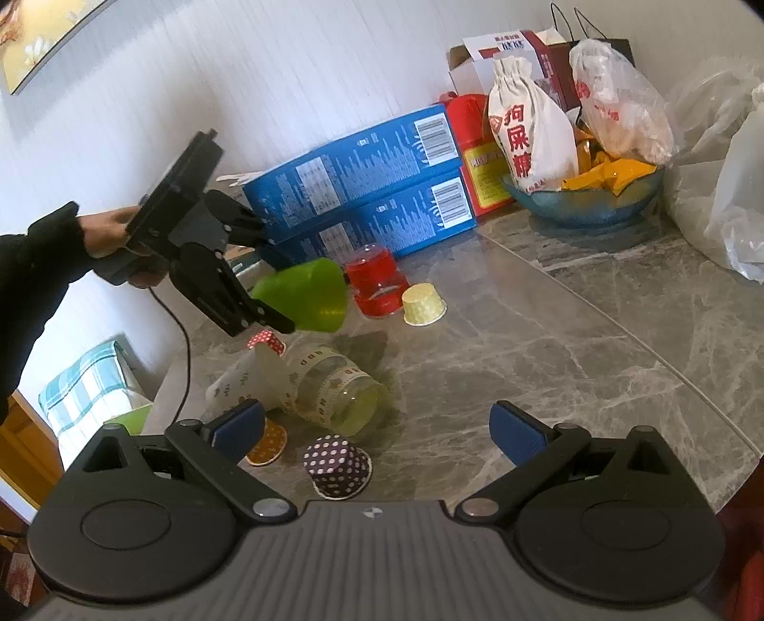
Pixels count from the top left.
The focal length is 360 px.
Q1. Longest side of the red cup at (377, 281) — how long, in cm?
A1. 8.4

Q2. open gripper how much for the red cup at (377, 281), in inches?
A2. 2.3

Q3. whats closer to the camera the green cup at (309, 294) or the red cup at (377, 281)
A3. green cup

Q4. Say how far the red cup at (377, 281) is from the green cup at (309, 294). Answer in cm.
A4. 10.6

